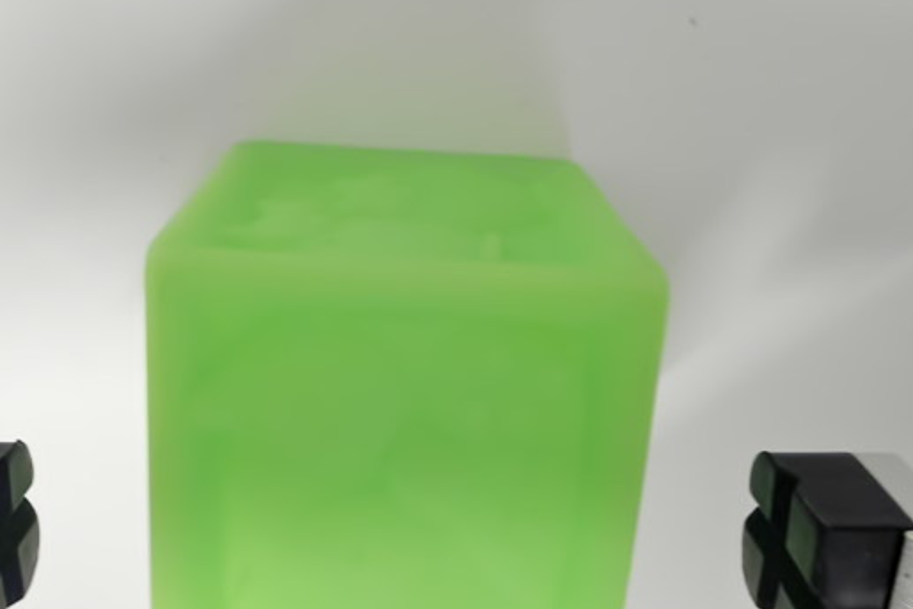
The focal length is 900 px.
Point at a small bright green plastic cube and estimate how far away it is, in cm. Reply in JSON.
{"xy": [405, 341], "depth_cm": 9.3}
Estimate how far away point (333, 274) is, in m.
0.092
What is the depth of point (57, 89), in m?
0.138
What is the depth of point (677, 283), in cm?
14.7
